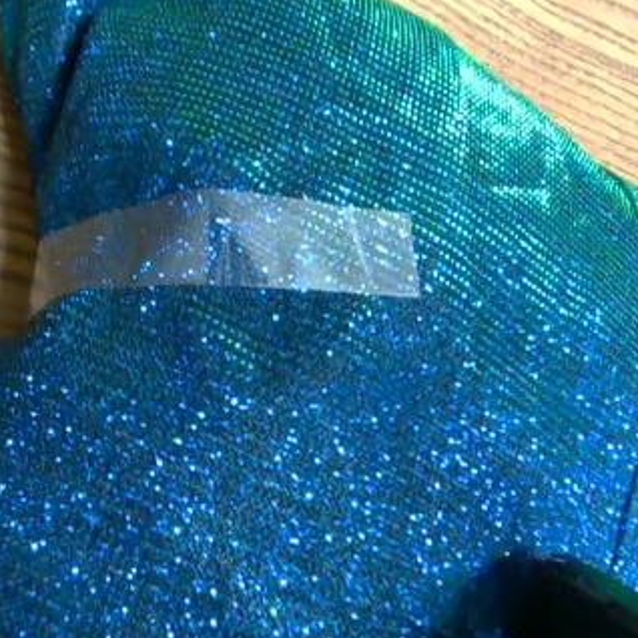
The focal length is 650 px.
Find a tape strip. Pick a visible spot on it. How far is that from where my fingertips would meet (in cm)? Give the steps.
Where the fingertips would meet: pixel (217, 577), depth ≈ 9.5 cm
Tape strip: pixel (221, 249), depth ≈ 9.7 cm
Forward = object depth - fingertip depth = 9.7 - 9.5 = 0.2 cm
Right of the fingertips ≈ 0.1 cm
Down from the fingertips ≈ -4.8 cm
Straight-line distance = √(forward² + right² + down²) = √(0.2² + 0.1² + (-4.8)²) = 4.8 cm
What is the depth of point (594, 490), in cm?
10.1
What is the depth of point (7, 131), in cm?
12.3
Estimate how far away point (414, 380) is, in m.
0.097
